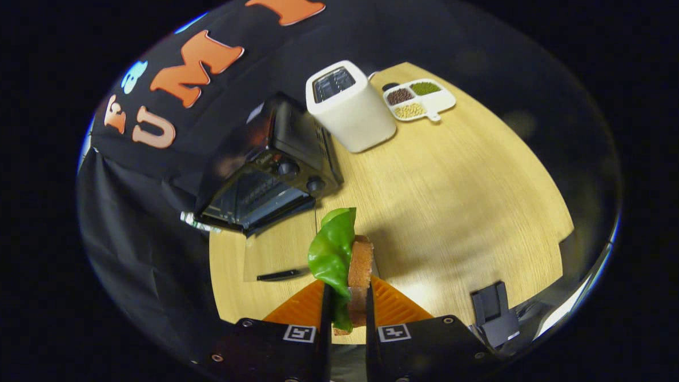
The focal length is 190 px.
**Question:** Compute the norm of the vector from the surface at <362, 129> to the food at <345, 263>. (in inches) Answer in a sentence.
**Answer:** It comes to 10.8 inches.

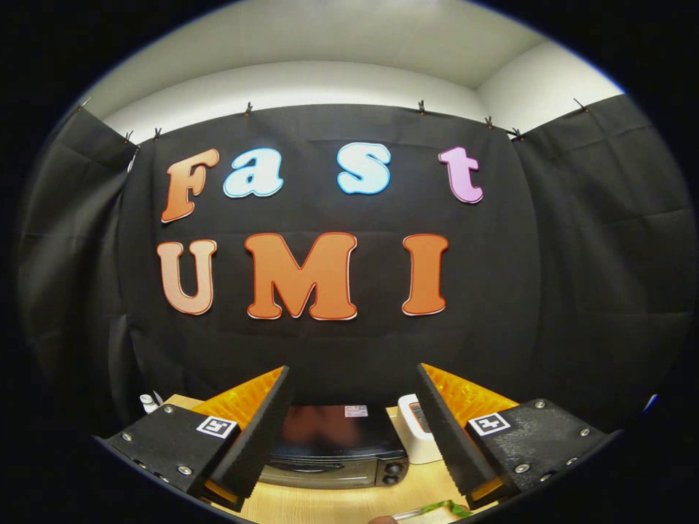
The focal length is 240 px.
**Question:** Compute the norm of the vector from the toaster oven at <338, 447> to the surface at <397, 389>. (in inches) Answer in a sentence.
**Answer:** It comes to 18.6 inches.

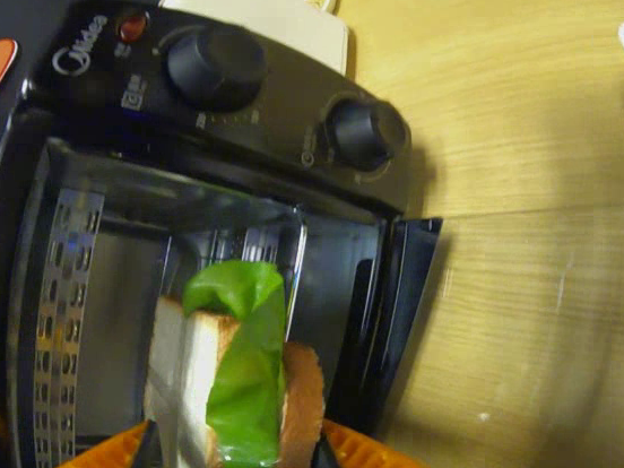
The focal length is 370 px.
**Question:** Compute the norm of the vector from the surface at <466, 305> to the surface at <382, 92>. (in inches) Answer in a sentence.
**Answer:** It comes to 6.8 inches.

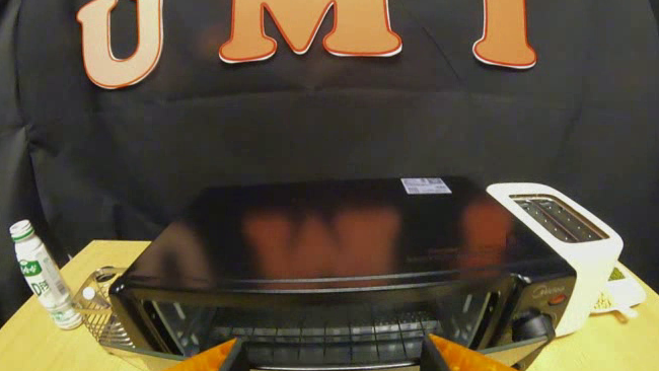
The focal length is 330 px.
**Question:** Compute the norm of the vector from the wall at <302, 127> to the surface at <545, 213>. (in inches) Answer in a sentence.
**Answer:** It comes to 17.7 inches.

